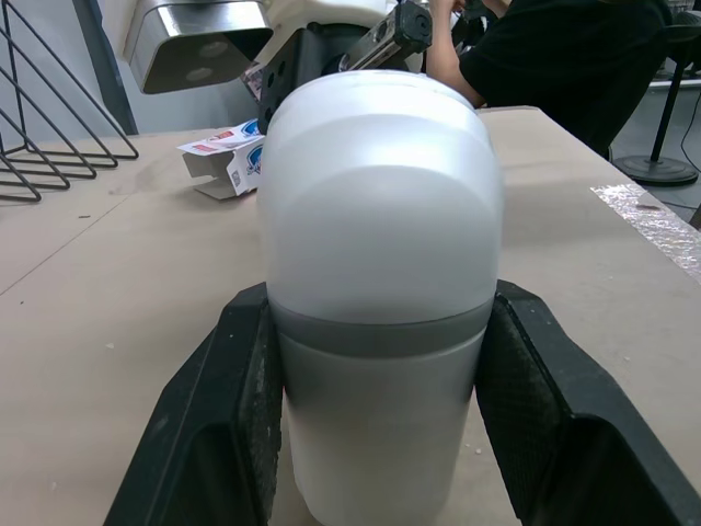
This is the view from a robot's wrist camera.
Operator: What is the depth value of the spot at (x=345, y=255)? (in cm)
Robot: 6.4 cm.
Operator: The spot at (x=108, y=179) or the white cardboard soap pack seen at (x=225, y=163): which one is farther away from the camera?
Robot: The spot at (x=108, y=179).
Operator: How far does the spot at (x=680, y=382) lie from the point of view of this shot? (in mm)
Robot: 146 mm.
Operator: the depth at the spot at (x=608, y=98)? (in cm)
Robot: 85.5 cm.
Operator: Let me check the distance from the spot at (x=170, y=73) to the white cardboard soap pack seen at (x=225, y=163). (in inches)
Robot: 7.3 in.
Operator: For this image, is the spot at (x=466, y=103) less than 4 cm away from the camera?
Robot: No.
